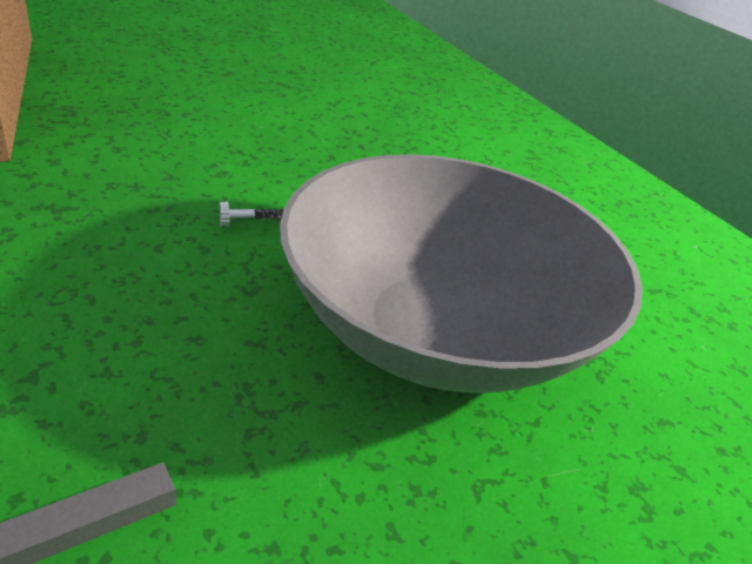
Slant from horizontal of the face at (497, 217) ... 57°
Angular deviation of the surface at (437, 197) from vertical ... 29°
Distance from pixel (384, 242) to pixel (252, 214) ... 3 inches
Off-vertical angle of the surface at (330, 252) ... 40°
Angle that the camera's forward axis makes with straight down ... 53°
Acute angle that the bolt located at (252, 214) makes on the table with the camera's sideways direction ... 15°
